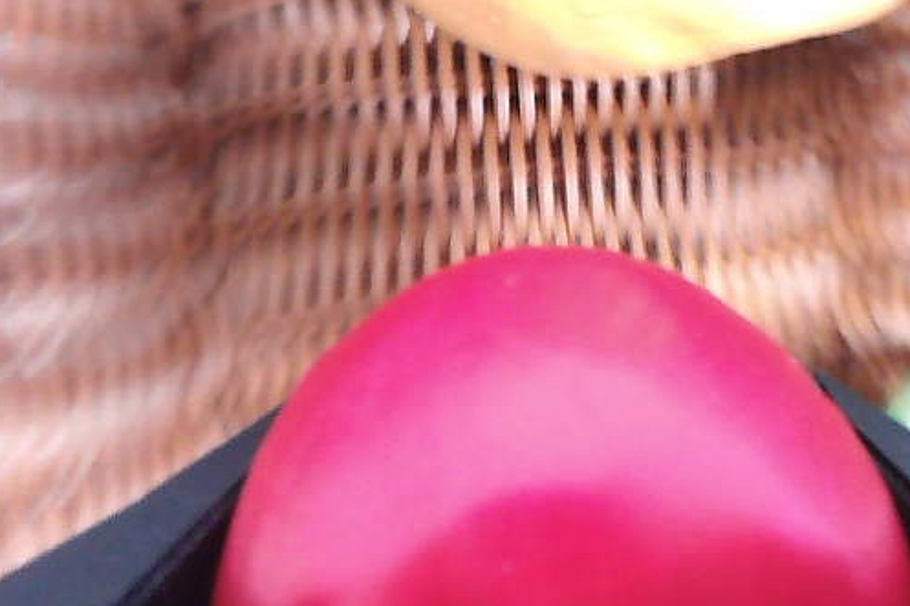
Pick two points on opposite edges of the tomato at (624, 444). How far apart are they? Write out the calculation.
Actual size ≈ 5.8 cm
Opposite edges: (264, 444), (859, 444)
Apparent size = 859 - 264 = 595 px
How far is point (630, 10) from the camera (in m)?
0.12
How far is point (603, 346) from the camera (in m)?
0.08
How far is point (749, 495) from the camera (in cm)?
7.1
